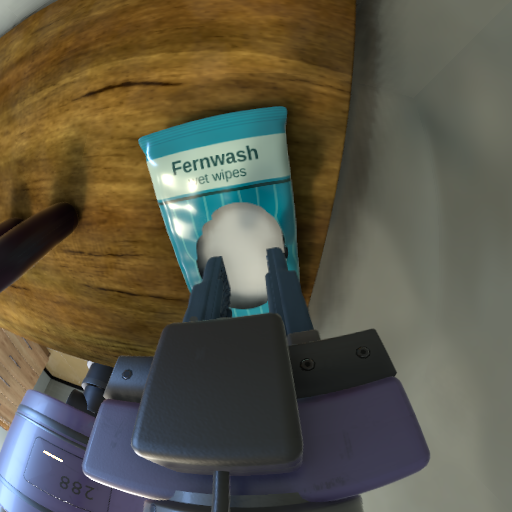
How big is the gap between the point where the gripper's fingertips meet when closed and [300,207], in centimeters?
7.2

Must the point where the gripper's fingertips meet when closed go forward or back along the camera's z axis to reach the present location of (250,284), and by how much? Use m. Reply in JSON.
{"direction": "forward", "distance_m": 0.040}

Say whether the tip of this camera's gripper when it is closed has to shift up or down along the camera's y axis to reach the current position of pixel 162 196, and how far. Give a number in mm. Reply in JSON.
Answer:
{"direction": "up", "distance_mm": 49}

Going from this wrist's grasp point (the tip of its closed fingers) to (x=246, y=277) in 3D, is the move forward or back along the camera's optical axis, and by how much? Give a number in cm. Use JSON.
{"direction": "forward", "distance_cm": 3.7}

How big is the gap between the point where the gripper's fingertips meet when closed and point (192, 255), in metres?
0.044

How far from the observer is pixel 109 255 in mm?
206

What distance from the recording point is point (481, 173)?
0.214ft

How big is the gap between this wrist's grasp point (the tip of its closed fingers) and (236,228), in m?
0.034

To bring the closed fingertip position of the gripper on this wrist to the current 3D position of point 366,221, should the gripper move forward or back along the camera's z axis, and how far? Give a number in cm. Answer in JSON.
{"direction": "forward", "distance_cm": 2.3}

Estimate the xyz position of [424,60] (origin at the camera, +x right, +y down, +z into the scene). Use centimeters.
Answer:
(10.5, -12.2, 8.1)

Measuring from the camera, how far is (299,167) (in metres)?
0.172

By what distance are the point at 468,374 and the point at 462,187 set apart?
0.088m

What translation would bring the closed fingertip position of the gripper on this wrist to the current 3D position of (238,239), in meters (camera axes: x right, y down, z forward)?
(-0.008, -0.022, 0.019)

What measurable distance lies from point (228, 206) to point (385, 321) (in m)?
0.139

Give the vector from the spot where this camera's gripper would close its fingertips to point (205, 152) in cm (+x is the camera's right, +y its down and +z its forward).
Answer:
(-2.5, -7.3, -2.6)

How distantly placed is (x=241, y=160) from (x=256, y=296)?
0.118m

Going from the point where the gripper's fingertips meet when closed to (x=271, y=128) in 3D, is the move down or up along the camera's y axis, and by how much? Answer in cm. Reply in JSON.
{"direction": "up", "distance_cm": 8.8}

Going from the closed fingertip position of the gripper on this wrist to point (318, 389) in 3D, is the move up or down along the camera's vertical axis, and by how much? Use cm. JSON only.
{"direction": "down", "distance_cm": 2.7}

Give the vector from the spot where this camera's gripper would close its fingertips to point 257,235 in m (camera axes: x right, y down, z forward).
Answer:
(0.007, -0.025, 0.017)

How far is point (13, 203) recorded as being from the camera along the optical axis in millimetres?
165
